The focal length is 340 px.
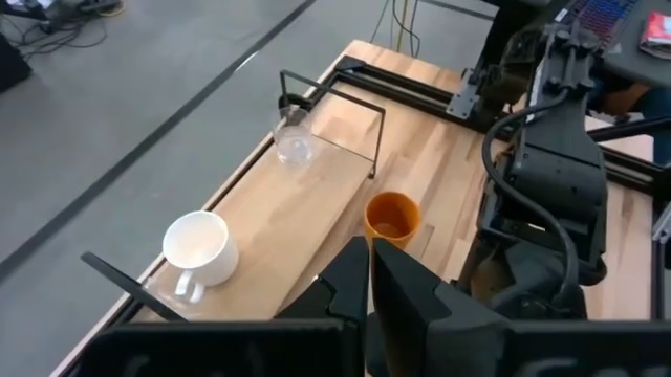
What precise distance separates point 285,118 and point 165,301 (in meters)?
0.415

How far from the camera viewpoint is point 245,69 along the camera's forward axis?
2214 mm

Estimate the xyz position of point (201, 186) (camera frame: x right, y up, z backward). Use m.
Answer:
(-0.675, 0.023, -1.676)

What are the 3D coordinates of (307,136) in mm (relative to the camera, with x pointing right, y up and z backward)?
(-62, 111, -686)

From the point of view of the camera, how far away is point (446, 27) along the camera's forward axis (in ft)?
8.248

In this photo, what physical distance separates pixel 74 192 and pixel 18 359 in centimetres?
75.9

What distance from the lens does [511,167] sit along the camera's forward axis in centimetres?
24.6

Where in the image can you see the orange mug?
(391, 216)

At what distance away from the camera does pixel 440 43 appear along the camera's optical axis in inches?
94.62

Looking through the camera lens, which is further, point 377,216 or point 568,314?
point 377,216

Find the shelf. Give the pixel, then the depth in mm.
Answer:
(314, 204), 600 mm

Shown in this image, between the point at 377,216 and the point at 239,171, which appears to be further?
the point at 239,171

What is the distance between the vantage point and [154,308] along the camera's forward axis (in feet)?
1.201

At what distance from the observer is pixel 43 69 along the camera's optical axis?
7.213 feet

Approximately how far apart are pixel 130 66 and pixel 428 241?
7.906 feet

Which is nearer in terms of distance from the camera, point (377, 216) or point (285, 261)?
point (285, 261)

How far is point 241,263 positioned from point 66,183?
5.534 feet

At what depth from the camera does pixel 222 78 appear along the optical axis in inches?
85.18

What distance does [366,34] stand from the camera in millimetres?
2469
